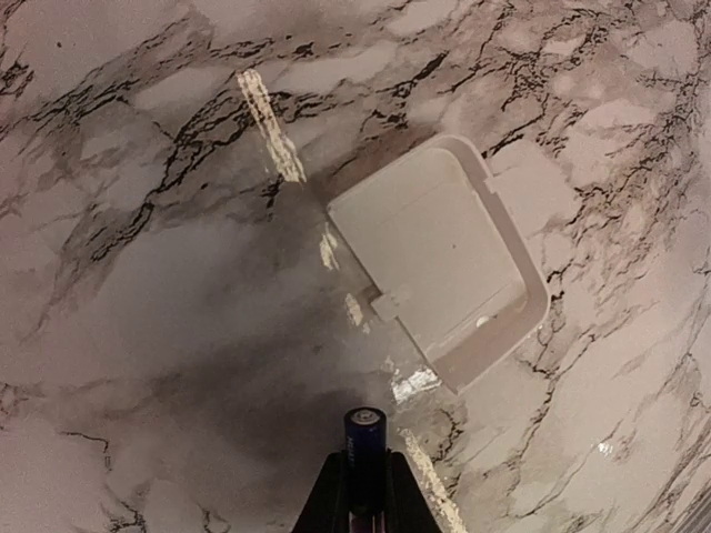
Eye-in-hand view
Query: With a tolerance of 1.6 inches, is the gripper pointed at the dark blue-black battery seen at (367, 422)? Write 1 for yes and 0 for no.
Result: 1
